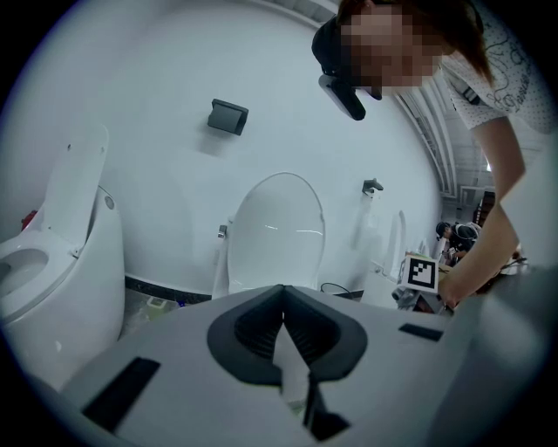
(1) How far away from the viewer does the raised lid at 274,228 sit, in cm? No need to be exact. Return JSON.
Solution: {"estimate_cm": 44}
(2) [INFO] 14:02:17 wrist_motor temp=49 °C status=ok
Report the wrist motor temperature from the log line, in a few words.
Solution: 49 °C
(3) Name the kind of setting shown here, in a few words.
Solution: A room with several white toilets
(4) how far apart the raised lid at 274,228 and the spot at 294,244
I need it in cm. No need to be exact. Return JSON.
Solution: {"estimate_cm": 10}
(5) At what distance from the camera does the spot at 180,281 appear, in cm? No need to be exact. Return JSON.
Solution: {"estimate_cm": 60}
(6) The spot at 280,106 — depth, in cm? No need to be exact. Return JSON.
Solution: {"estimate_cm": 62}
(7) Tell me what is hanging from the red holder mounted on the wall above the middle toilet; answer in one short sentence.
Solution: The holder on the wall there is dark grey or black, not red, and nothing is clearly seen hanging from it.
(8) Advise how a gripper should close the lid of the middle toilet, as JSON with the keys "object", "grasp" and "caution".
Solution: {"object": "toilet lid", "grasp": "hold the upper rim lightly or push it forward from behind the top edge", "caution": "lower it slowly so that it doesn't slam"}
